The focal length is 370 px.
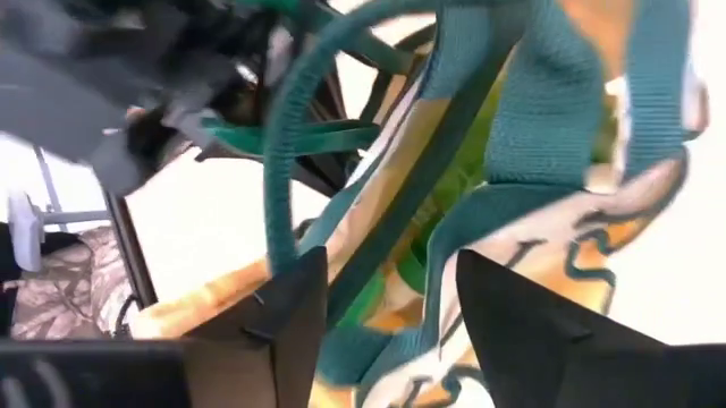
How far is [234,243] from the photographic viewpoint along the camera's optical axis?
1.059 feet

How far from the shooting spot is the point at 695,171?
19.1 cm

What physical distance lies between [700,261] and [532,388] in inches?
7.64

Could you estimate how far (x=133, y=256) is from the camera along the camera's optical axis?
14.88 inches

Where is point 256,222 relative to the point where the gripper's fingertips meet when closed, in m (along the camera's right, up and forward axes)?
(-0.098, 0.001, 0.202)

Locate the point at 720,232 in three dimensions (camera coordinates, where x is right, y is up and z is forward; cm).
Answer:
(18.6, -1.6, 18.9)

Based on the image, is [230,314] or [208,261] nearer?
[230,314]

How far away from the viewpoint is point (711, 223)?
19.0 centimetres

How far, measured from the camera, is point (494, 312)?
82mm

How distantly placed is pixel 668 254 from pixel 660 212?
2.4 cm

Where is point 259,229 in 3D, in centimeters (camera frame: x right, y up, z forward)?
(-8.6, -2.3, 31.0)

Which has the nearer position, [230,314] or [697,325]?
[230,314]

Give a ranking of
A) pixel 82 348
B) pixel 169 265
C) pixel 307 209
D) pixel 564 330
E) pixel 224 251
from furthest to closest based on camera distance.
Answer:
pixel 169 265 > pixel 224 251 > pixel 307 209 > pixel 564 330 > pixel 82 348

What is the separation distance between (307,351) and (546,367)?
49mm

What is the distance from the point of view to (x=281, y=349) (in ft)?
0.214

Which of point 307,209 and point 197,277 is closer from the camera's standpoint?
point 307,209

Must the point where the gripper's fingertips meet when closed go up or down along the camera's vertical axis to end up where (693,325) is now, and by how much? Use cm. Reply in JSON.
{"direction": "down", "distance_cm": 4.8}

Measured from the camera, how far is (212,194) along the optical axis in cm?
32.9

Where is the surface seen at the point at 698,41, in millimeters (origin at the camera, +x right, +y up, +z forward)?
(172, 82, 187)

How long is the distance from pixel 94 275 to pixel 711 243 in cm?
81.6

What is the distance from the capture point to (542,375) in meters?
0.065

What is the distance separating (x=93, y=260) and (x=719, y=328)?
0.826m

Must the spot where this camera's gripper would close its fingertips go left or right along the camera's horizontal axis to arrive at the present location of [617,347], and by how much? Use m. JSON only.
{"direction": "right", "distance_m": 0.029}

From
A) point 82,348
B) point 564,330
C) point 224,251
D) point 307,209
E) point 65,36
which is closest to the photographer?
point 82,348

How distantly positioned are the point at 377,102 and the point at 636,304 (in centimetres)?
18.7

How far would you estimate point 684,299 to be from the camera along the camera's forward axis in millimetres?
198

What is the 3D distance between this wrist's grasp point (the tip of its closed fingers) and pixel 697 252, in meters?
0.188
